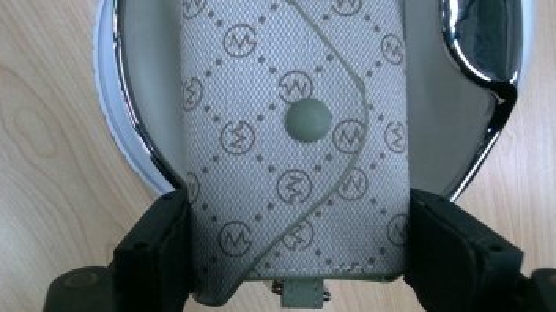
open gripper how much for the round snap button @ <307, 120>, in mm?
Answer: 11 millimetres
How much is the distance from the round snap button @ <307, 120> to the small grey pouch @ <293, 134>, in mm?
Answer: 5 millimetres
Checking: how far is the round white dish @ <136, 118> from the wooden table @ <13, 158>, in mm?
Answer: 95 millimetres
